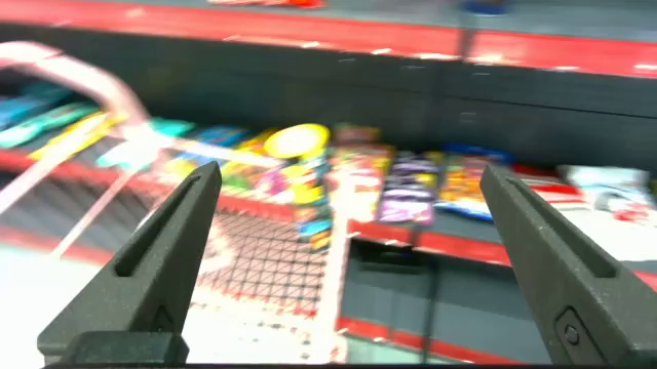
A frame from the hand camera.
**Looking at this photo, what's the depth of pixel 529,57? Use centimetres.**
43.0 centimetres

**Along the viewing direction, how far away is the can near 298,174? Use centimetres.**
45.5 centimetres

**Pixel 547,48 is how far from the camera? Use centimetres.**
42.2 centimetres

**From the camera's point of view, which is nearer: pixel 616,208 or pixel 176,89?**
pixel 616,208

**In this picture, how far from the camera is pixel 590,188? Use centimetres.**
73.4 centimetres

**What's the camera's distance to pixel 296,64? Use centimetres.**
84.1 centimetres

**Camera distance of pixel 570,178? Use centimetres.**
77.8 centimetres

